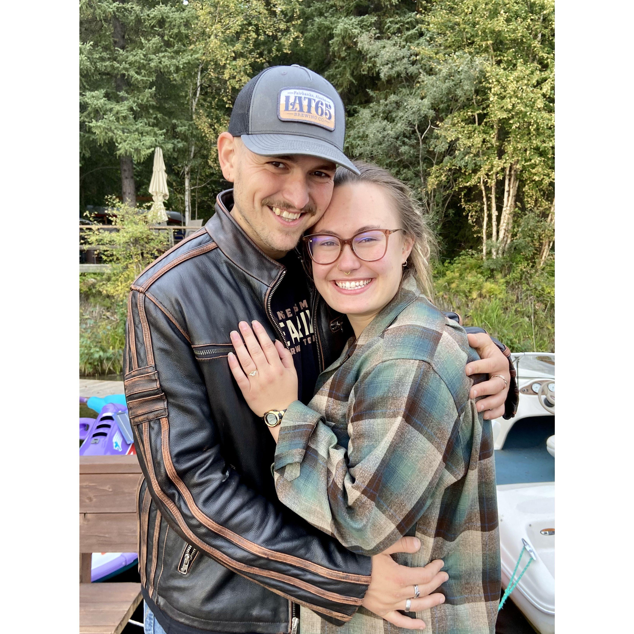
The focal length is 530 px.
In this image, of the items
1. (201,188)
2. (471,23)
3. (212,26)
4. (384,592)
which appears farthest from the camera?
(201,188)

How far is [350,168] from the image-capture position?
51.0 inches

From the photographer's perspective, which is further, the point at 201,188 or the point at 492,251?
the point at 201,188

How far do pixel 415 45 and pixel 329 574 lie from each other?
41.2ft

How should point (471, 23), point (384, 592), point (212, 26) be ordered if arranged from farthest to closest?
point (212, 26), point (471, 23), point (384, 592)

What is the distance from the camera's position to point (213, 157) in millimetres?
14047

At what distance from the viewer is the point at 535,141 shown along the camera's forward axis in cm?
1056

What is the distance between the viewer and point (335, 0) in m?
13.2

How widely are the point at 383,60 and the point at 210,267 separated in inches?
474

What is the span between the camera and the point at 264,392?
1258 mm

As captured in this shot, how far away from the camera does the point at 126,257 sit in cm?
1052

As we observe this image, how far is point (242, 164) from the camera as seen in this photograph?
1.39 m

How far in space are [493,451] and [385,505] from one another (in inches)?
16.9

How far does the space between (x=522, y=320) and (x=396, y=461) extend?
9125 mm

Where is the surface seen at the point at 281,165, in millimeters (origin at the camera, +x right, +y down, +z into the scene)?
(-92, -389, 1364)

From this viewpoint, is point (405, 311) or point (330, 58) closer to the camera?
point (405, 311)

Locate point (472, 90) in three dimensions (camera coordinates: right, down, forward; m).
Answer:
(3.13, -4.57, 10.69)

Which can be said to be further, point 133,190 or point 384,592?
point 133,190

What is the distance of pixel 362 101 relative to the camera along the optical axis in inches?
536

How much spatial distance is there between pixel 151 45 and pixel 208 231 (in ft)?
45.4

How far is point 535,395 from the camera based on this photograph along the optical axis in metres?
4.09

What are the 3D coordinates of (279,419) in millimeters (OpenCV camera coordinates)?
(-88, 243, 1256)

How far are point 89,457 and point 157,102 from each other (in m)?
13.2
